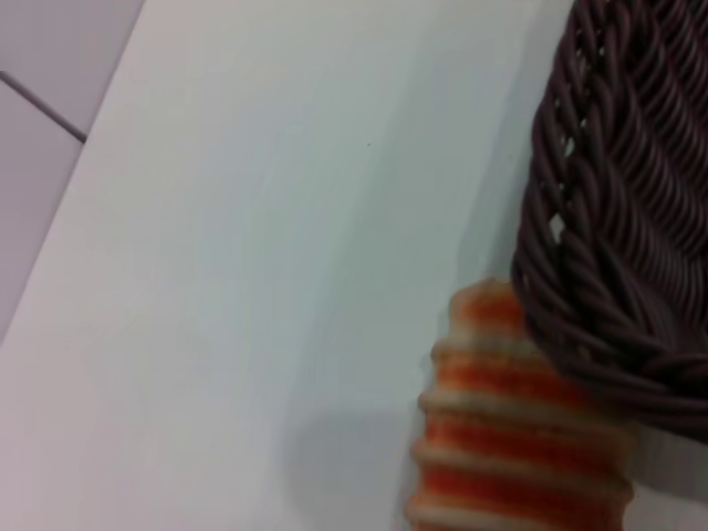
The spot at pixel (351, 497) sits 22.7 cm from the camera.
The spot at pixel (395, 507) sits 22.1 cm from the camera.
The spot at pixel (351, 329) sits 24.8 cm from the camera.
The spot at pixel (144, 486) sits 25.5 cm from the camera.
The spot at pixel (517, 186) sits 24.2 cm from the camera.
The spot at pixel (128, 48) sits 34.5 cm from the camera.
